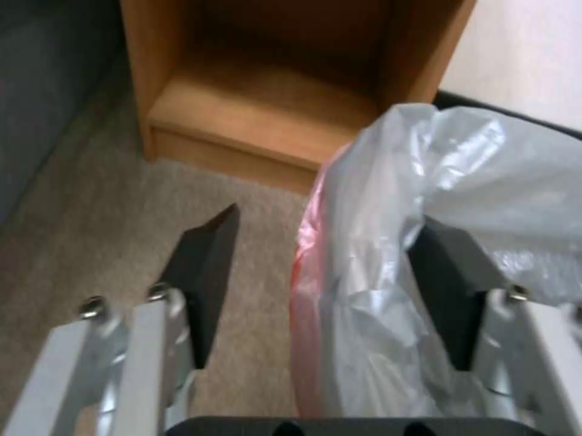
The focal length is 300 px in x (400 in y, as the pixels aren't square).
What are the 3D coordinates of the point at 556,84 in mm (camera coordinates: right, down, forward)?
(602, -229, 670)

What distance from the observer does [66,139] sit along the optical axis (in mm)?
461

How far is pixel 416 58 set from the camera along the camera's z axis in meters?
0.41

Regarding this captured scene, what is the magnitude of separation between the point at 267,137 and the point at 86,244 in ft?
0.88

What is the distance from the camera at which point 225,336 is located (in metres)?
0.36

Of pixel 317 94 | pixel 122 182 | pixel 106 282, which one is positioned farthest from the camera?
pixel 317 94

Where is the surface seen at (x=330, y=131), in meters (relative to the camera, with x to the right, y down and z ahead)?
(0.065, -0.107, 0.491)

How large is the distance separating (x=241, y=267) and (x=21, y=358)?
24.2 cm

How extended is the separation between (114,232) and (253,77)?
0.30m

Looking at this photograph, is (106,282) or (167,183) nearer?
(106,282)

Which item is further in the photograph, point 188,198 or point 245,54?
point 245,54

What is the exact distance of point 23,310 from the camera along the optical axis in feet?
1.09

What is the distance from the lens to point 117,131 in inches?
19.32

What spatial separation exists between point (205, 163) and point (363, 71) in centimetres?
35.3

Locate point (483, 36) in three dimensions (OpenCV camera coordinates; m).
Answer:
(0.411, -0.293, 0.630)

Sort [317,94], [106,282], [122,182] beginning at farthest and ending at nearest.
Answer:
[317,94], [122,182], [106,282]

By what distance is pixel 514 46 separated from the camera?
0.63m

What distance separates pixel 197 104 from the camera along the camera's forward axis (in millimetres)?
468

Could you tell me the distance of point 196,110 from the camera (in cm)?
46.0

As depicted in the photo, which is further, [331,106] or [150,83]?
[331,106]

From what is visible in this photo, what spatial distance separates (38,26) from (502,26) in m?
0.81

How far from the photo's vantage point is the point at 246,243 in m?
0.42

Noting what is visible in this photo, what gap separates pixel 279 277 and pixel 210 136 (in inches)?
7.44
